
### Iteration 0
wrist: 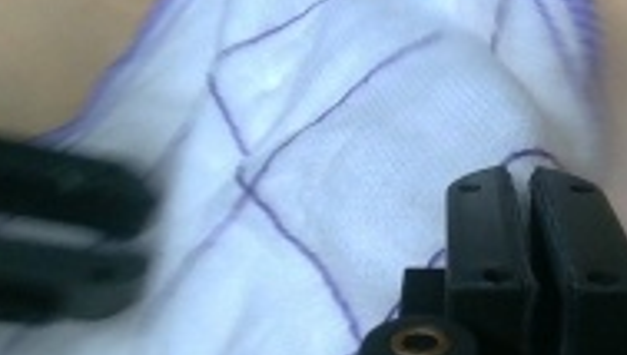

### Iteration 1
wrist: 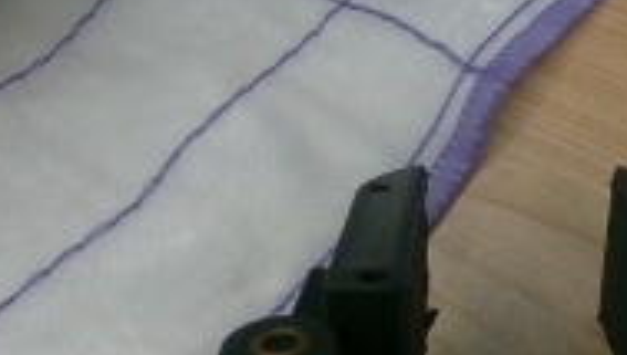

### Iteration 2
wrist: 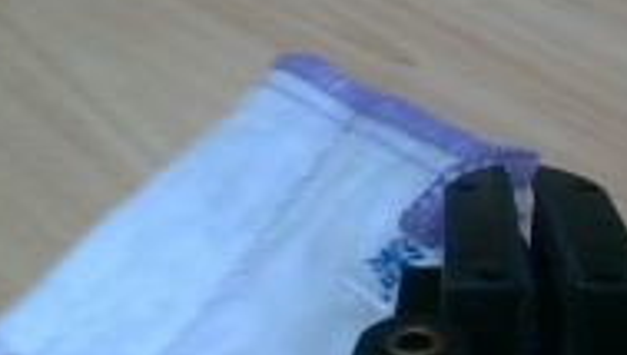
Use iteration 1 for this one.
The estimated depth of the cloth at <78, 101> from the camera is 15.4 cm.
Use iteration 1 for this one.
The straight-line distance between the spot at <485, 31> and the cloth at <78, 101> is 8.3 cm.
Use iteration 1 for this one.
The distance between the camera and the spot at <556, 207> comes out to 12.5 cm.
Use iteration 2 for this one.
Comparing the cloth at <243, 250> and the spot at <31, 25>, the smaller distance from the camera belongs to the cloth at <243, 250>.
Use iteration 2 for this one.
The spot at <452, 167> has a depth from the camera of 18.9 cm.
